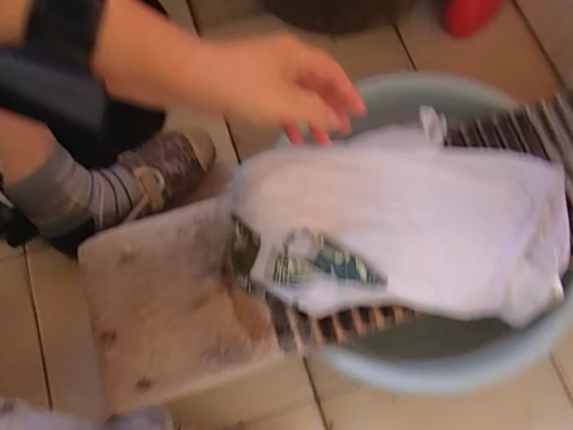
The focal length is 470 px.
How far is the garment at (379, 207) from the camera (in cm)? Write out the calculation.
Opposite edges: (230, 209), (568, 224)
Actual size ≈ 32.5 cm
Size in the image = √((568 - 230)² + (224 - 209)²) = 338 px
Distance = focal length × actual size / size in the image = 470 × 32.5 / 338 = 45.2 cm
